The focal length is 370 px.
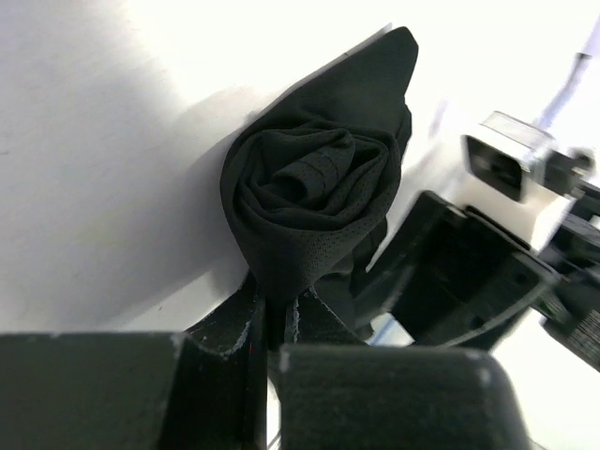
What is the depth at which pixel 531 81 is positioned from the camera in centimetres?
39.5

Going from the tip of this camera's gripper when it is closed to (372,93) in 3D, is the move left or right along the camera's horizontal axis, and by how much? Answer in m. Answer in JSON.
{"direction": "right", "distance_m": 0.036}

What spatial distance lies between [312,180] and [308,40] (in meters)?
0.047

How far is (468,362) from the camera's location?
0.107ft

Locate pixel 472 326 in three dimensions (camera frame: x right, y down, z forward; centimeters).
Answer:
(9.9, 5.7, 20.8)

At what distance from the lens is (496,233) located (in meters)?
0.217

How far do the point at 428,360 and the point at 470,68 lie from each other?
263 mm

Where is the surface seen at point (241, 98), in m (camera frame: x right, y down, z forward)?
(-0.018, -0.040, 0.113)

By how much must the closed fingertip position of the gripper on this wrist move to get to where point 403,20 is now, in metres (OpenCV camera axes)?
(0.051, -0.107, 0.007)

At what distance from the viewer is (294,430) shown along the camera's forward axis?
0.029m

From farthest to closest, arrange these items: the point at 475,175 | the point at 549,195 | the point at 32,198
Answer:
the point at 475,175 → the point at 549,195 → the point at 32,198

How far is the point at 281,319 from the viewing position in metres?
0.091

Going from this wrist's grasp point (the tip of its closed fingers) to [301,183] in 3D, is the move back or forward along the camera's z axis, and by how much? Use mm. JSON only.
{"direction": "back", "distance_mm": 29}

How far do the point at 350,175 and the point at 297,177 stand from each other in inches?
0.93

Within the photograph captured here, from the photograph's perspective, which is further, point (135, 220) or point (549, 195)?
point (549, 195)

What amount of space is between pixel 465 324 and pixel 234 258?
142 mm

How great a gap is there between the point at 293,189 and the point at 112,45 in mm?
65

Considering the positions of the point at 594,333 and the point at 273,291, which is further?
the point at 594,333

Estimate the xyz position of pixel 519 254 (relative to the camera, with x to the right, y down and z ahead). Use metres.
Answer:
(0.125, 0.015, 0.205)

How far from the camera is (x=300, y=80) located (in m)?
0.129

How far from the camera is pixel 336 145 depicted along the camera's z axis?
131 mm

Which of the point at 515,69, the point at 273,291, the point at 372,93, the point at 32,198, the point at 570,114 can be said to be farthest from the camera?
the point at 570,114

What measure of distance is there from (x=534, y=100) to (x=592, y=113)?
0.334 m

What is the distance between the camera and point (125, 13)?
0.078 m

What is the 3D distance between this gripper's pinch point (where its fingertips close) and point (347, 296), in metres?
0.088

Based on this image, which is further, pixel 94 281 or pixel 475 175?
pixel 475 175

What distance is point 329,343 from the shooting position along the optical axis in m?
0.034
